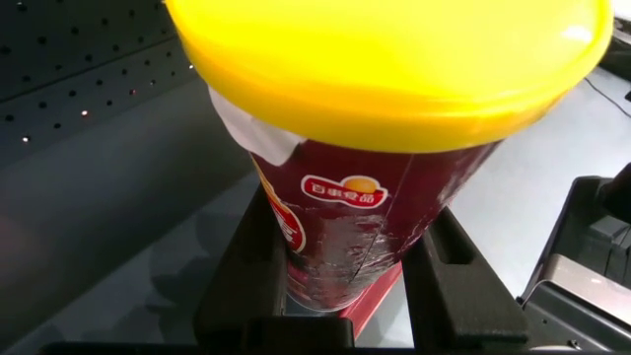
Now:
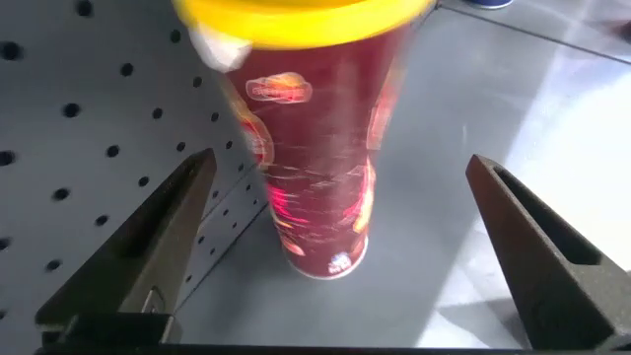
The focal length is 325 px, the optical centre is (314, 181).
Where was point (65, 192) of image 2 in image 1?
out of view
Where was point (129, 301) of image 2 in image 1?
on the gripper
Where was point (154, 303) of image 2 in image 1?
on the gripper
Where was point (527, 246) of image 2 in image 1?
on the gripper
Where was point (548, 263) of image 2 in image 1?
on the gripper
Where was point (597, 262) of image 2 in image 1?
on the gripper
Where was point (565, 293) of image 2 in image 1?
on the gripper
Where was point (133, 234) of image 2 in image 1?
on the gripper
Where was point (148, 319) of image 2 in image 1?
on the gripper
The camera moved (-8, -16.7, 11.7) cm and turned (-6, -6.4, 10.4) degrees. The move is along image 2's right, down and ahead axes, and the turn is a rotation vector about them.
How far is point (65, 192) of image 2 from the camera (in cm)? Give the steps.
Match in image 1: out of view, so can't triangulate
Depth by eye: about 12.5 cm
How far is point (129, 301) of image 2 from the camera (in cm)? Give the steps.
Match in image 1: it moves with the camera, so can't triangulate
Depth by eye: about 6.9 cm
